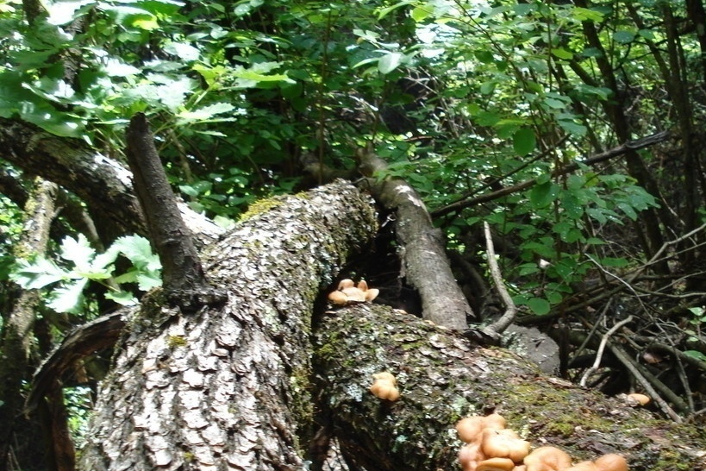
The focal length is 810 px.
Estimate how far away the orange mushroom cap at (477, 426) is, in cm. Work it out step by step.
Edge pixels: (456, 433), (506, 420)
Physical size ≈ 4.9 cm
Size in the image = sqrt((506 - 456)^2 + (433 - 420)^2) = 52 px
Distance = focal length * physical size / size in the image = 810 * 4.9 / 52 = 76.3 cm
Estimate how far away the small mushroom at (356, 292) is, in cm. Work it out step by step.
Edge pixels: (328, 297), (379, 290)
Physical size ≈ 7.3 cm
Size in the image = sqrt((379 - 328)^2 + (297 - 290)^2) = 51 px
Distance = focal length * physical size / size in the image = 810 * 7.3 / 51 = 115.9 cm
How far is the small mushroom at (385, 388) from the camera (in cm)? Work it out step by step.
Edge pixels: (369, 388), (399, 388)
Physical size ≈ 3.2 cm
Size in the image = 399 - 369 = 30 px
Distance = focal length * physical size / size in the image = 810 * 3.2 / 30 = 86.4 cm
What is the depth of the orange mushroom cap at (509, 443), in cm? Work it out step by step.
Edge pixels: (481, 440), (531, 447)
Physical size ≈ 4.4 cm
Size in the image = sqrt((531 - 481)^2 + (447 - 440)^2) = 50 px
Distance = focal length * physical size / size in the image = 810 * 4.4 / 50 = 71.3 cm
